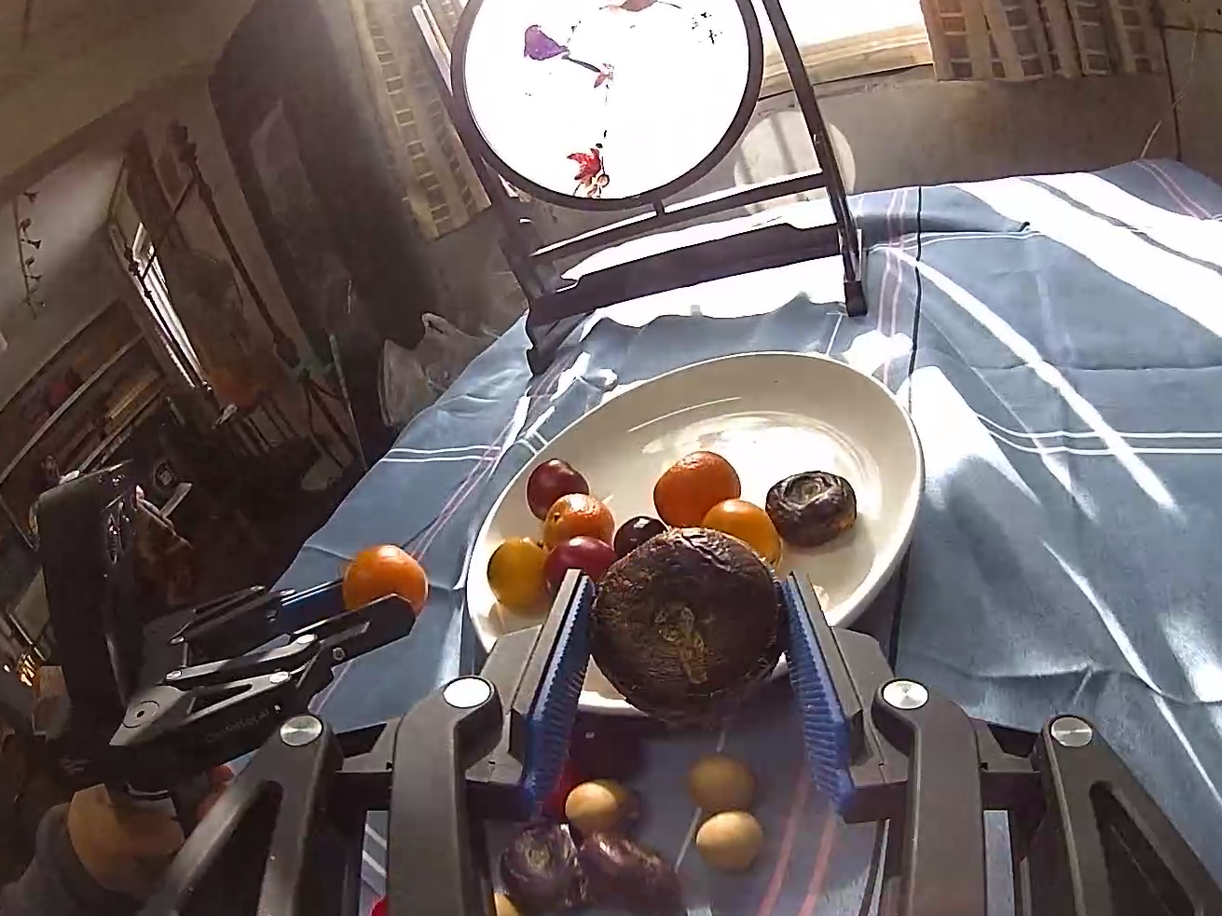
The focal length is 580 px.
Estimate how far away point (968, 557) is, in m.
0.238
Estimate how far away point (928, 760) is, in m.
0.064
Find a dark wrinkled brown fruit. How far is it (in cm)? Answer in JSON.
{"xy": [685, 627], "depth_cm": 11.3}
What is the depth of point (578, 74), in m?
0.459
